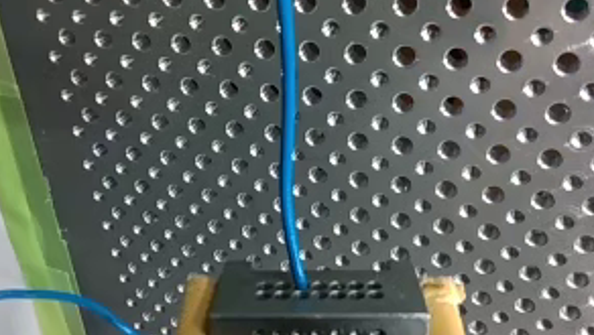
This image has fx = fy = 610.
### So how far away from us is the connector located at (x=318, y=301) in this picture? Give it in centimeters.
I'd say 11.5 cm.

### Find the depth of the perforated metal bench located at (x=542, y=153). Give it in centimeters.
I'd say 24.9 cm.

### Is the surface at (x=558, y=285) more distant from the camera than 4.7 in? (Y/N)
Y.

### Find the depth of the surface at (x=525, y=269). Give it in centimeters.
Approximately 28.2 cm.

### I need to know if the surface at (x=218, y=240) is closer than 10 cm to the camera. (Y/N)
N.

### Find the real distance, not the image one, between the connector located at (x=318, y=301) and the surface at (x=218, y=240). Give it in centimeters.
Around 22.4 cm.

